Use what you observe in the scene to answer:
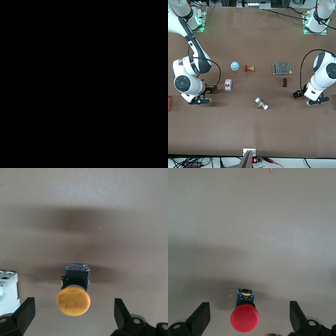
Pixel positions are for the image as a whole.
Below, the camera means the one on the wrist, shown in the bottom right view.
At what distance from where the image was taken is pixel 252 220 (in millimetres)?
246

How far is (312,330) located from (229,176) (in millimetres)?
251

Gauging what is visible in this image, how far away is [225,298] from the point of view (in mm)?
250

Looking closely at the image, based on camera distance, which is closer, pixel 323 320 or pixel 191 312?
pixel 191 312

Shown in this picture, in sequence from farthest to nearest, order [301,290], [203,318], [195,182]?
1. [301,290]
2. [195,182]
3. [203,318]

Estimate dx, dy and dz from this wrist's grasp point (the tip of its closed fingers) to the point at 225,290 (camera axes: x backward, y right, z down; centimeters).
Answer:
(-8.6, -4.6, 0.6)

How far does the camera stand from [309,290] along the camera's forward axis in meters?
0.263

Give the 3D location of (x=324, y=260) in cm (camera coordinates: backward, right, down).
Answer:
(-26.1, 14.4, 1.6)

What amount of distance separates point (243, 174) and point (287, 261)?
6.92 inches

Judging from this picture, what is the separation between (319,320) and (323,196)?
9.77 inches

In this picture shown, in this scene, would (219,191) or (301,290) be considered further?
(301,290)

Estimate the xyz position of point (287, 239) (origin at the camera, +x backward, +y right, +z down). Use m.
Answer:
(-0.253, 0.067, -0.023)

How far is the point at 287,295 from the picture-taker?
0.852 feet

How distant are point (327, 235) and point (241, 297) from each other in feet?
0.659

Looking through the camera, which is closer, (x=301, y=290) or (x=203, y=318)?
(x=203, y=318)

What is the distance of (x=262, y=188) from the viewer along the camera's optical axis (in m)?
0.244

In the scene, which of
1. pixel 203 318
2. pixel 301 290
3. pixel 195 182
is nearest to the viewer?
pixel 203 318

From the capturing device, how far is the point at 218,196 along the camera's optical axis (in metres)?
0.239

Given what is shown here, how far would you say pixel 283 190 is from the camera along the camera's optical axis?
0.810ft

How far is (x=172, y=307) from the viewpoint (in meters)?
0.243

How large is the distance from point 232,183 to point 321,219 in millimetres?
179

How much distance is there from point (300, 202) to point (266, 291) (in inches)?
7.03

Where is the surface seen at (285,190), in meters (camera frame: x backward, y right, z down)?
(-0.247, 0.062, -0.113)

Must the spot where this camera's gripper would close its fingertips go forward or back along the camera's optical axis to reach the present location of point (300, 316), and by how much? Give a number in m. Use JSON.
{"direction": "back", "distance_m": 0.050}

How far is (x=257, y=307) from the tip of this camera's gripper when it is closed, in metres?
0.103

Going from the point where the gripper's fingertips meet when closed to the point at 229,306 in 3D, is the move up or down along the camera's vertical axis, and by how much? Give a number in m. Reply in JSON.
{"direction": "down", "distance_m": 0.036}

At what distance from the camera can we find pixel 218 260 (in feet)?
0.804
